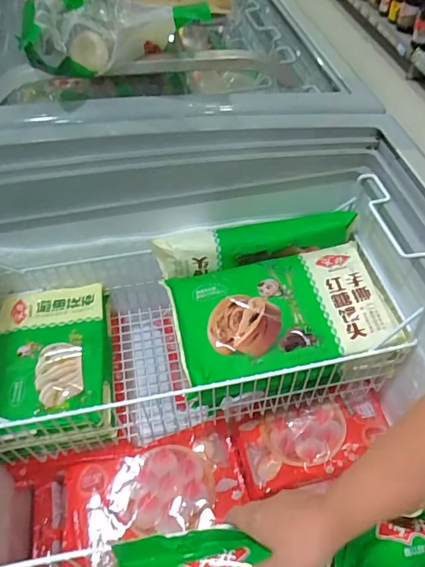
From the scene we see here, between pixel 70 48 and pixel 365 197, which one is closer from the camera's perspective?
pixel 70 48

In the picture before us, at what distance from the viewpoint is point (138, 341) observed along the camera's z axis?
0.848m

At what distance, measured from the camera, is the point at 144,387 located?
799 mm

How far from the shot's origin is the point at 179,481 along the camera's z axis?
0.725 metres

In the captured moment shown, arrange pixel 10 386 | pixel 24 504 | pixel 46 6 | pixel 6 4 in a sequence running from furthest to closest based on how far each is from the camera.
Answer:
1. pixel 6 4
2. pixel 24 504
3. pixel 10 386
4. pixel 46 6

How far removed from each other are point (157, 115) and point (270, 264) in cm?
29.1

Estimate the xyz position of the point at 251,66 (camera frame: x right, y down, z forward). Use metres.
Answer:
(0.066, -0.363, 0.752)

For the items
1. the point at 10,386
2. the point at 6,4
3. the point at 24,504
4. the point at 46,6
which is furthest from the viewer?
the point at 6,4

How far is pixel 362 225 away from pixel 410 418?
43.6cm

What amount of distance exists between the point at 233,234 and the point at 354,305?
220 mm

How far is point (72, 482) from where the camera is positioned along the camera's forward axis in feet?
2.358

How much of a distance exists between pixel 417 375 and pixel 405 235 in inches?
8.08

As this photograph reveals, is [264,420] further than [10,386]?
Yes

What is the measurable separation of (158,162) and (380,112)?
382 millimetres

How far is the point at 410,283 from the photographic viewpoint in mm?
626

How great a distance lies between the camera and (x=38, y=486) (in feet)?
2.464

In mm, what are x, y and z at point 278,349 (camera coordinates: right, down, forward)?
(95, 95, 643)

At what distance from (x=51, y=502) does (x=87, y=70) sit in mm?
688

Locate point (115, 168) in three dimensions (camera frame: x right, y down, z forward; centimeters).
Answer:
(-14.1, -16.8, 65.6)

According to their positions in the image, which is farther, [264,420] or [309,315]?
[264,420]

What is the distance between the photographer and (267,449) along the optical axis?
2.463 ft

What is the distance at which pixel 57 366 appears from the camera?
2.277 ft

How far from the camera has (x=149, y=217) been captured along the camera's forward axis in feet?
2.380
